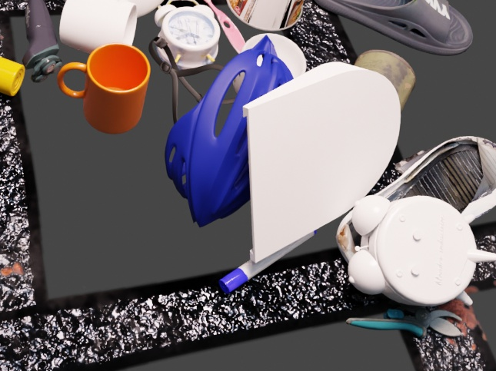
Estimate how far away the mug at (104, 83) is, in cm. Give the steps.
Opposite edges: (56, 78), (149, 78)
Physical span ~ 11.8 cm
Span in pixels = 149 - 56 = 93 px
Focal length ~ 710 px
Distance from the camera = focal length * physical span / span in pixels = 710 * 11.8 / 93 = 90.1 cm
